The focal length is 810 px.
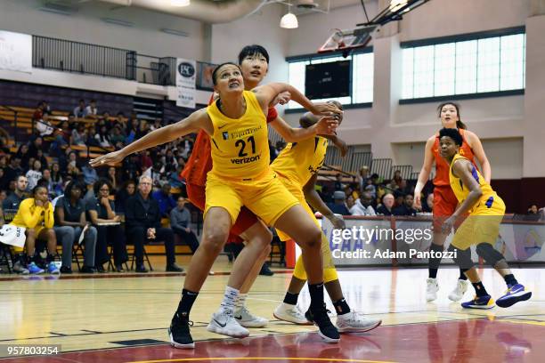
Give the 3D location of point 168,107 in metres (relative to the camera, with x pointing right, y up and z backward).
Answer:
(-3.50, 2.51, -27.45)

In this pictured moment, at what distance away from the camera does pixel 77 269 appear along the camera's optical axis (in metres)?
13.4

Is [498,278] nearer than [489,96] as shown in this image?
Yes

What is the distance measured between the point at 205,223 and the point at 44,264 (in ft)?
27.0

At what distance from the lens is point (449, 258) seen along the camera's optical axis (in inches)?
471

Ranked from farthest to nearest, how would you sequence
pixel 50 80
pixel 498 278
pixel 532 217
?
1. pixel 50 80
2. pixel 532 217
3. pixel 498 278

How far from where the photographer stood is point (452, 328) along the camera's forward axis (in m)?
5.91

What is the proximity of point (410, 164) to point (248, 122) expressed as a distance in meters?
23.0

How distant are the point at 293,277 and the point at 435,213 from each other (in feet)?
8.10

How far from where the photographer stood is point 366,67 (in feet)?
94.4

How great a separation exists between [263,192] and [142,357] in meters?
1.36

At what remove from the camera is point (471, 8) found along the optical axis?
85.4 ft

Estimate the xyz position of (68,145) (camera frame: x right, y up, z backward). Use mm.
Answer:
(-5427, 958, -21594)

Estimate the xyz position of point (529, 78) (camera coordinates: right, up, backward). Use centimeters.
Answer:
(770, 308, -2438)

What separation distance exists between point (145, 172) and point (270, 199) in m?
14.9

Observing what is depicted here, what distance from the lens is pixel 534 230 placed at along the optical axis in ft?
50.5

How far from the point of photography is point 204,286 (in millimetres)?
10336

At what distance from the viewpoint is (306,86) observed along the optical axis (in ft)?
88.4

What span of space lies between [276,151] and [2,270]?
12386mm

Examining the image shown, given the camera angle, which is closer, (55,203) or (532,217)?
(55,203)

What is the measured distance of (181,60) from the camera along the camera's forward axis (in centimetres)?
2661

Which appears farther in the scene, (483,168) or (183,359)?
(483,168)

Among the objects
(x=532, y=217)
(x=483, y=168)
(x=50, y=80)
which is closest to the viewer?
(x=483, y=168)
